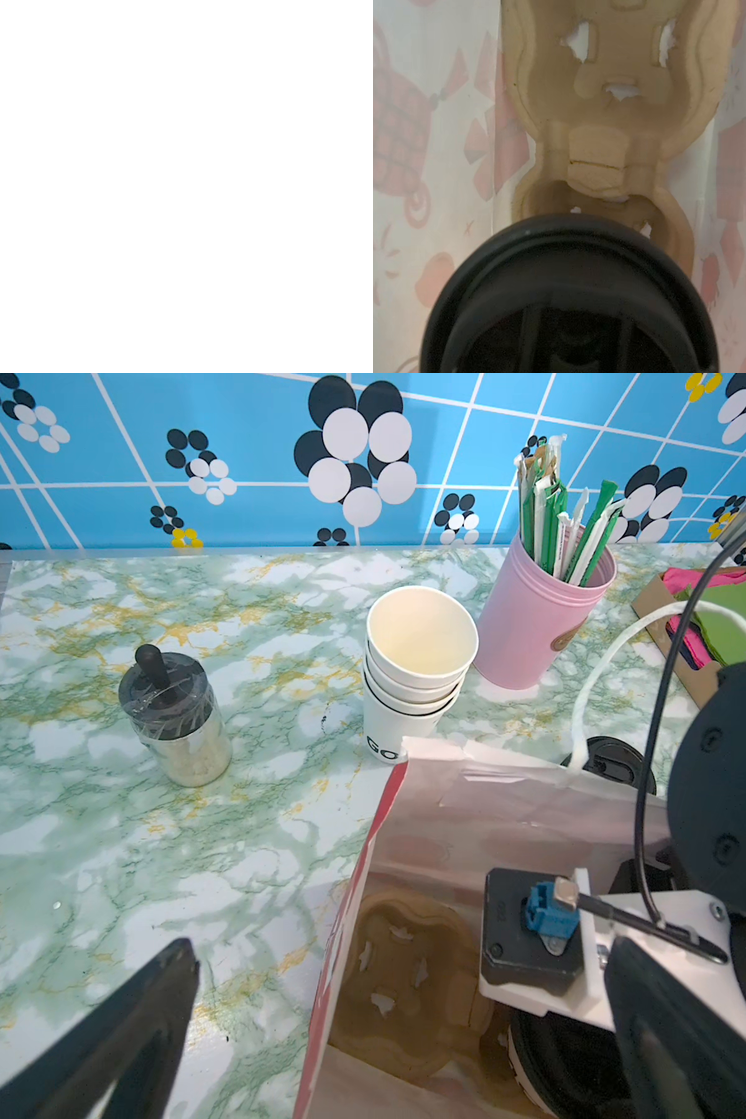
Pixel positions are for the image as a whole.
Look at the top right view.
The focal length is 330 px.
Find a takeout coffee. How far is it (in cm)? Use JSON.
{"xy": [568, 266], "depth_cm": 8.1}
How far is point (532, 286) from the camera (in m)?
0.07
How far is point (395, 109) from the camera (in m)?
0.10
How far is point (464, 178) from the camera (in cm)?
14.4
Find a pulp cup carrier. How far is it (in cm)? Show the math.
Location: (622, 41)
Edges: (503, 80), (722, 95)
Size in pixels = sqrt((722 - 503)**2 + (95 - 80)**2) = 220 px
Physical size ~ 10.7 cm
Distance = focal length * physical size / size in pixels = 330 * 10.7 / 220 = 16.0 cm
